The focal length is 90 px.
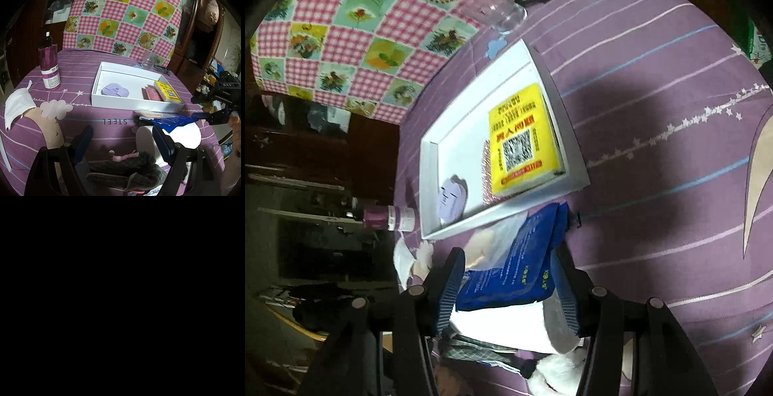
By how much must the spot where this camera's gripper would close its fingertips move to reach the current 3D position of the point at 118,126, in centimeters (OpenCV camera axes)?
(-0.8, 1.8, 6.2)

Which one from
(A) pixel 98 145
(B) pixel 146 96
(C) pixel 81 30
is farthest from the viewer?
(C) pixel 81 30

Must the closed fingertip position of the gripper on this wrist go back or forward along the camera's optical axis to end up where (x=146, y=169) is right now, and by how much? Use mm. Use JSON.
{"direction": "back", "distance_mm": 45}

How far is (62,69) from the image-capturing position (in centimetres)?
30.7

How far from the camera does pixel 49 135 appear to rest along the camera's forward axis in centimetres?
13.1

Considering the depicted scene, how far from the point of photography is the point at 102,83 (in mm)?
286

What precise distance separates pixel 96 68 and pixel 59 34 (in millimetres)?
463

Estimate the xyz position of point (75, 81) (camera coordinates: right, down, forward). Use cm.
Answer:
(-15.4, -6.4, 26.9)

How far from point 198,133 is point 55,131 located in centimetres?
30.3

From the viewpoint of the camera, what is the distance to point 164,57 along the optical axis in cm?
55.4

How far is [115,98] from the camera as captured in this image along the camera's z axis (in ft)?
0.656

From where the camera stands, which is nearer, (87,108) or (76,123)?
(76,123)

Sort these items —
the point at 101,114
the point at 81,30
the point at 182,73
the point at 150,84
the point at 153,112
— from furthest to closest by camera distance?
the point at 182,73 → the point at 81,30 → the point at 150,84 → the point at 153,112 → the point at 101,114

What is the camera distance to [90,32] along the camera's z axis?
0.423 m

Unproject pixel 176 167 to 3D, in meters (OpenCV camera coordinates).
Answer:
(0.038, 0.047, 0.044)

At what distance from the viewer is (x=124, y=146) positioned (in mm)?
161

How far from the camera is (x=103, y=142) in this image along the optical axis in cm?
15.8

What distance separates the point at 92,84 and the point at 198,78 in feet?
3.206

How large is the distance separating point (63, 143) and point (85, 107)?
0.101 metres

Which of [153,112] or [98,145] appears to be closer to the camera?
[98,145]

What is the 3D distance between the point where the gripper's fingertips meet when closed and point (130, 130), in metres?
0.068

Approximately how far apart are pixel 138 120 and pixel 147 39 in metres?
0.497

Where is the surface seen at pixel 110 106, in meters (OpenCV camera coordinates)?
(-0.029, 0.013, 0.218)

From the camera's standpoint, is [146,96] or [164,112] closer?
[164,112]

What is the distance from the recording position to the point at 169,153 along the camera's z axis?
64 mm

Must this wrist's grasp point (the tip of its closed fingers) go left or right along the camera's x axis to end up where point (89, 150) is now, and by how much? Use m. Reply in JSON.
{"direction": "left", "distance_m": 0.059}

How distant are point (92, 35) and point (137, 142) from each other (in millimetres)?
598
